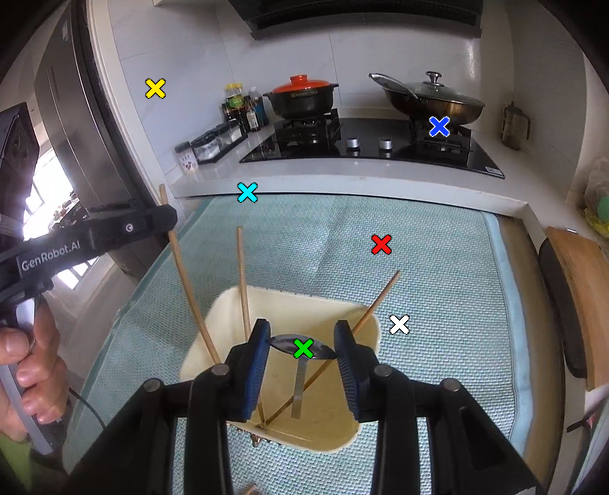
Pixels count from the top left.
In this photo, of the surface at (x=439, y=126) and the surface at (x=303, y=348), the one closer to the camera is the surface at (x=303, y=348).
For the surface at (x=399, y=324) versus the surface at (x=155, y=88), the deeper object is the surface at (x=155, y=88).
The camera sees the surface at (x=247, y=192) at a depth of 600 mm.
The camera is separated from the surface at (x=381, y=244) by 413 mm.
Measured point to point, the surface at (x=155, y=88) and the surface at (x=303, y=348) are 879 mm apart.
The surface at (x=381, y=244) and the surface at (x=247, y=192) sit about 380 mm from each other.
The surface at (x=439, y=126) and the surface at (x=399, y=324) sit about 569 mm from each other.
